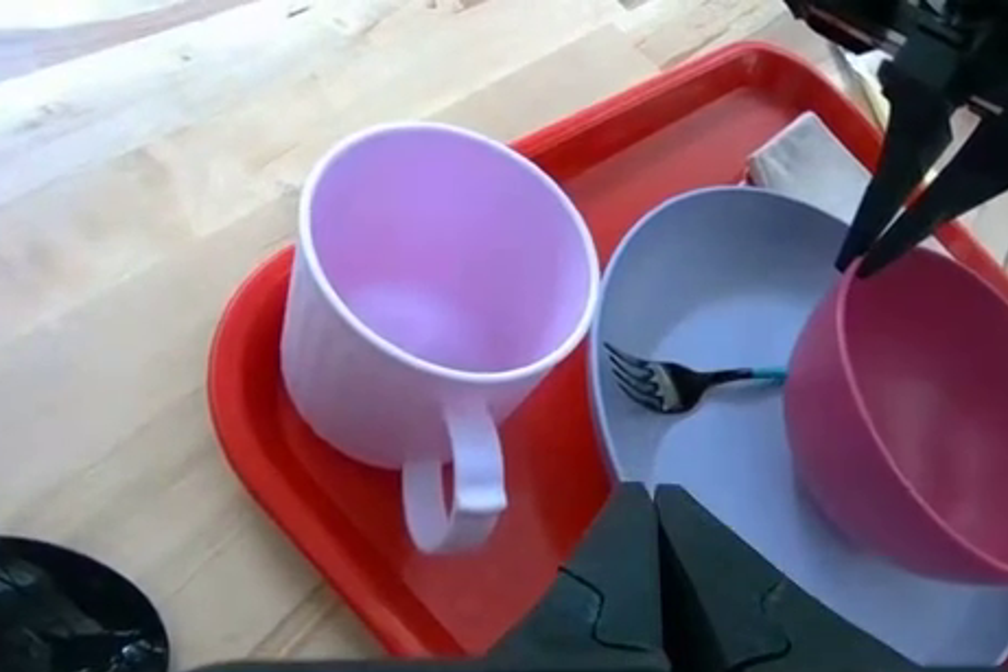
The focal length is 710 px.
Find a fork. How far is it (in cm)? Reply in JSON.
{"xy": [667, 386], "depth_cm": 31.7}
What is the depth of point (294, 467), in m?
0.233
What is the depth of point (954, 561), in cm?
24.5
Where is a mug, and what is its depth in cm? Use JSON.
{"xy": [444, 272], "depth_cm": 26.2}
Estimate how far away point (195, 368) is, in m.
0.244
